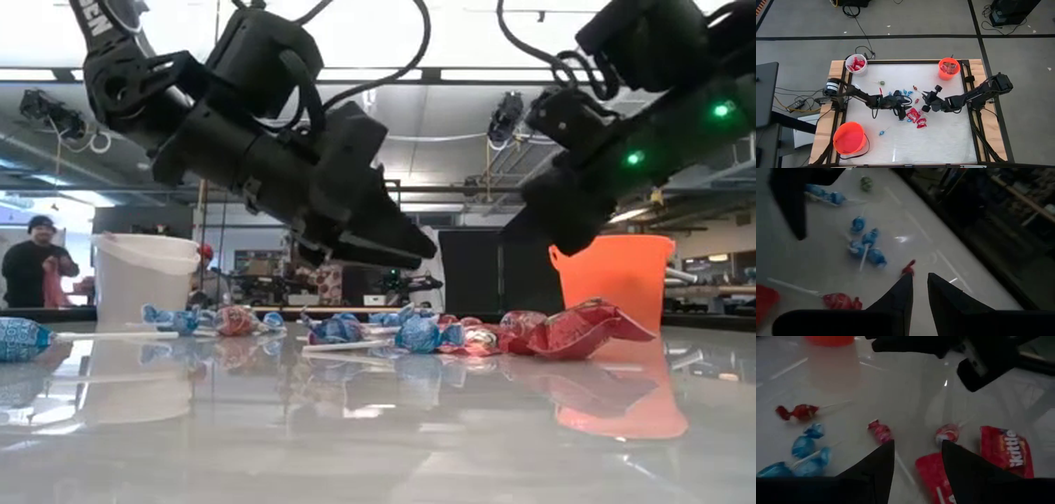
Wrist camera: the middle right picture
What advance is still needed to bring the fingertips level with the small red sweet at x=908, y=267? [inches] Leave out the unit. 4.3
